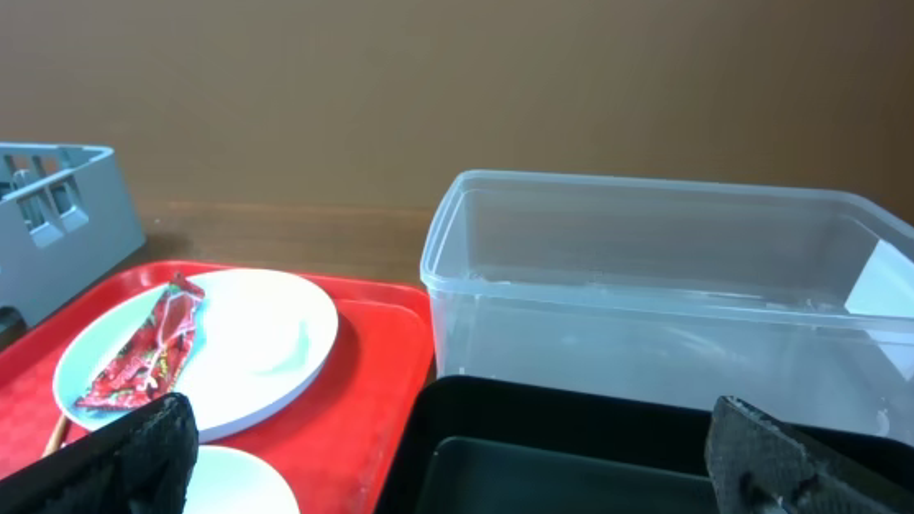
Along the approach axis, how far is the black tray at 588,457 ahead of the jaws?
Approx. 15 centimetres.
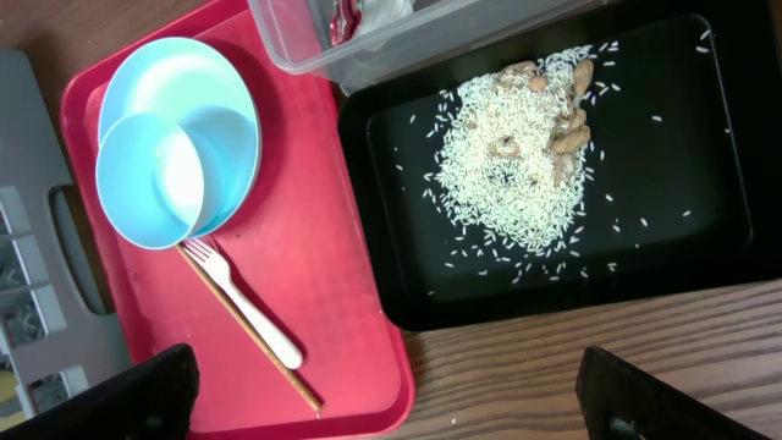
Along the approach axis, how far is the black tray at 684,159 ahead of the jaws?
Approx. 19 centimetres.
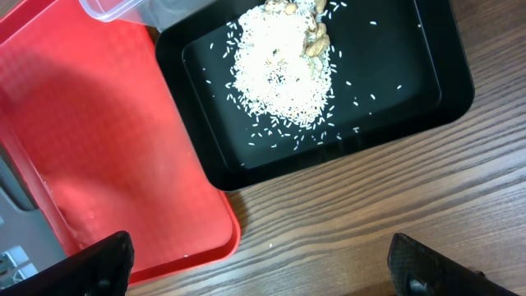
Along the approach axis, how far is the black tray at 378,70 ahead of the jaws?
Approx. 21 centimetres.
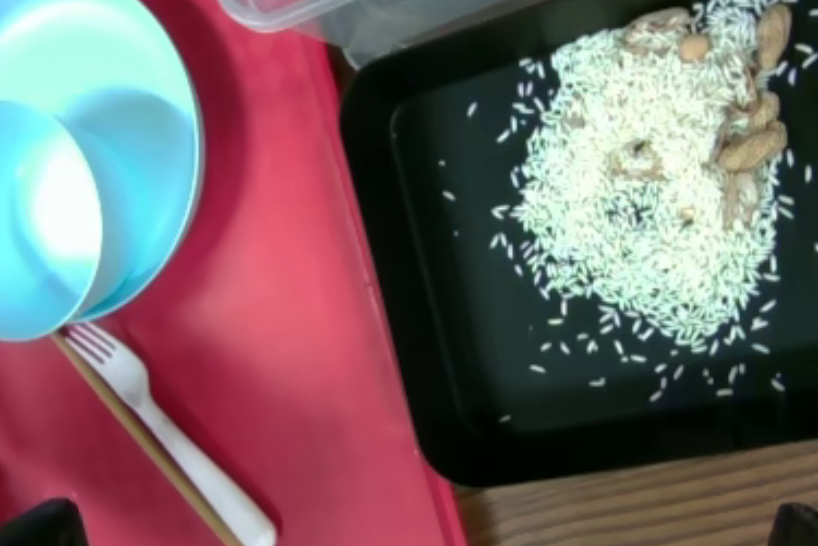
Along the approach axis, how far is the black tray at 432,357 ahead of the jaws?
Approx. 21 centimetres.
